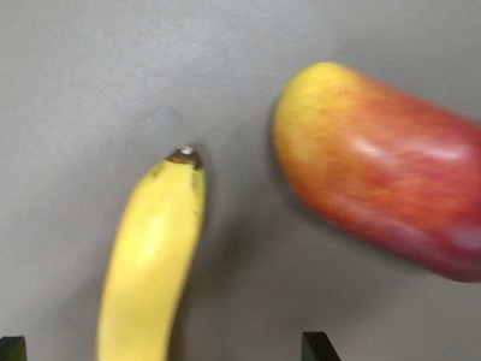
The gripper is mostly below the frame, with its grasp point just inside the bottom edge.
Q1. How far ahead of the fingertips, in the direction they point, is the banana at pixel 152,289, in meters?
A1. 0.03 m

